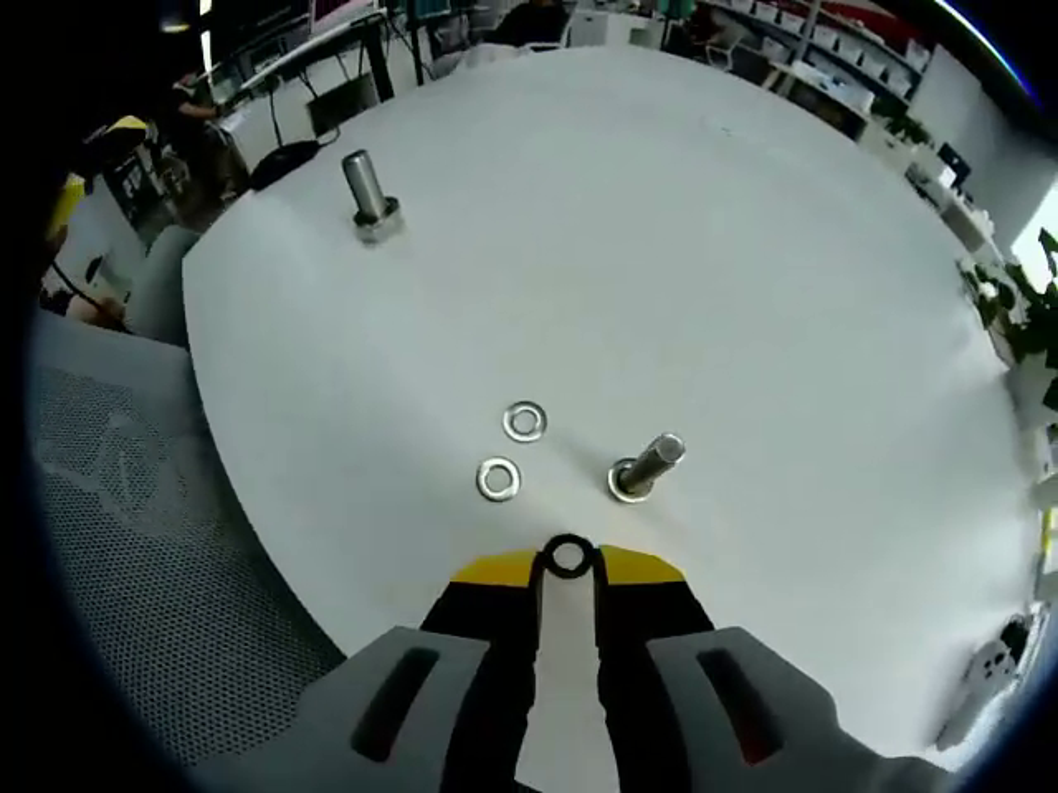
Question: Width across the washer at (498,463), please. Measure in cm.
Answer: about 1.9cm

Question: Could you estimate how far the washer at (498,463) is from the camera, in cm?
Answer: about 15.1cm

